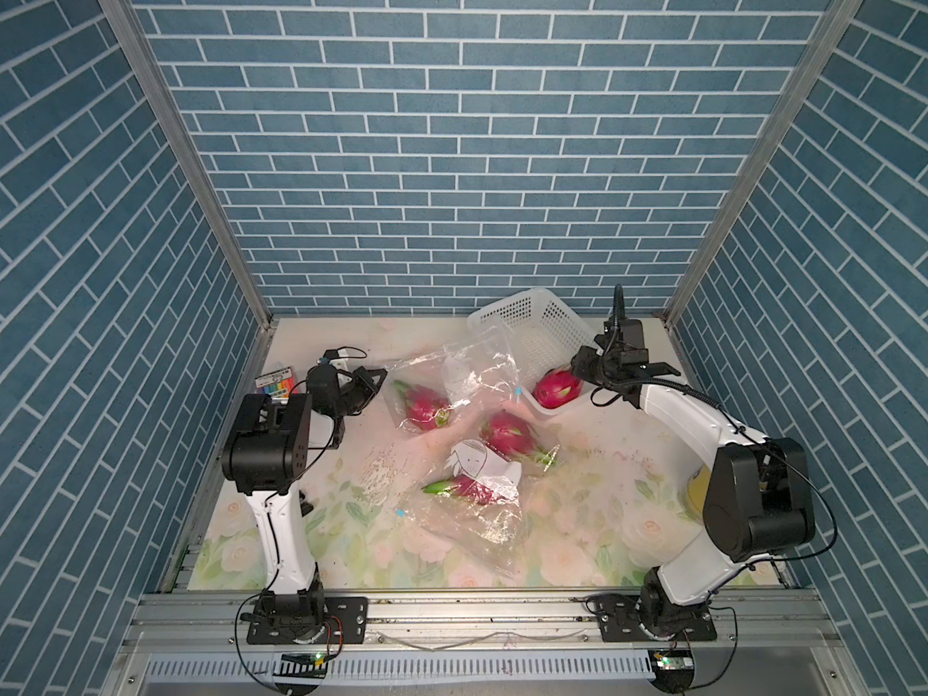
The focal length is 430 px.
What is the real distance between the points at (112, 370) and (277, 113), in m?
0.566
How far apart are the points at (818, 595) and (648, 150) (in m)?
0.923
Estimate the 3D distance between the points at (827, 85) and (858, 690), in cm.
103.5
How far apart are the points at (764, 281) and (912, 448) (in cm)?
41.2
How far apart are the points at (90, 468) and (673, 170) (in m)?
1.227
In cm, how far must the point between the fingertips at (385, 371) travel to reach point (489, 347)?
25.8
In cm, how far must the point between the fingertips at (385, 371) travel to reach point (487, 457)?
32.8
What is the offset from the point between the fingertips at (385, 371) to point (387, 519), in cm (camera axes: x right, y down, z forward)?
2.8, 29.6, -15.5
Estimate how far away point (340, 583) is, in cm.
79.1
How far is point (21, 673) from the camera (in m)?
1.380
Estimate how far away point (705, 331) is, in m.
1.127
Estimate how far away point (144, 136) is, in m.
0.790
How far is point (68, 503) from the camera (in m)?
0.625
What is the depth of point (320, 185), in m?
0.956
